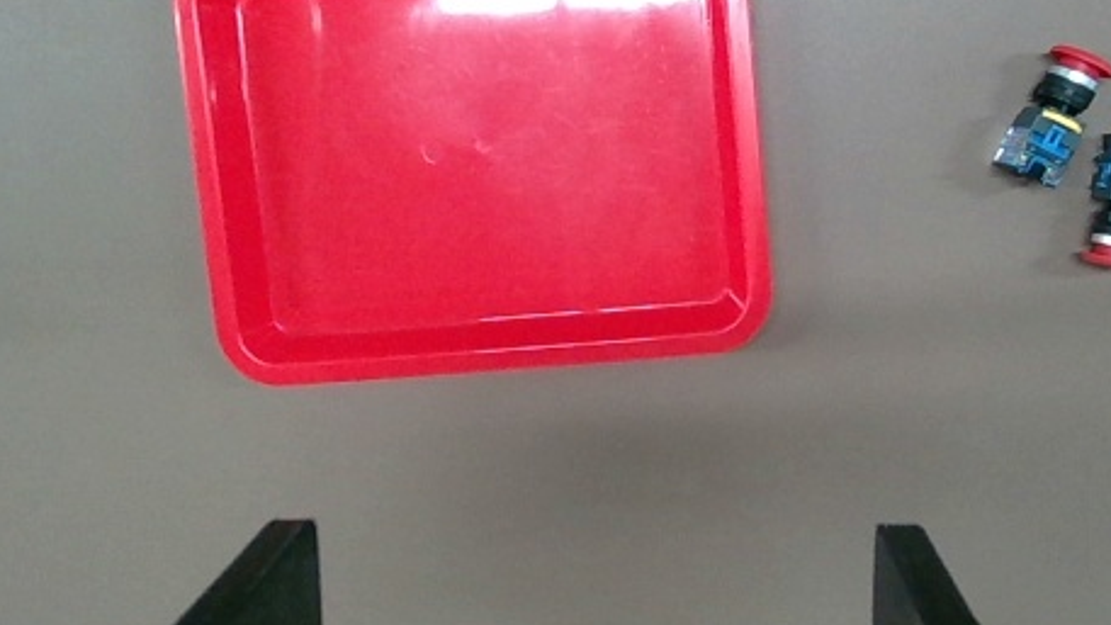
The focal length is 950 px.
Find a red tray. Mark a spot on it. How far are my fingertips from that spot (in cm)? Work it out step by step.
Where the fingertips would meet: at (599, 544), depth ≈ 16.4 cm
Red tray: at (217, 181), depth ≈ 55.8 cm
Forward = object depth − fingertip depth = 55.8 − 16.4 = 39.4 cm
Right of the fingertips ≈ -25.2 cm
Down from the fingertips ≈ -6.6 cm
Distance = √(forward² + right² + down²) = √(39.4² + (-25.2)² + (-6.6)²) = 47.2 cm
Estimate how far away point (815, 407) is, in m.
0.584
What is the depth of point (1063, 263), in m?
0.569
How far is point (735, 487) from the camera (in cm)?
59.1
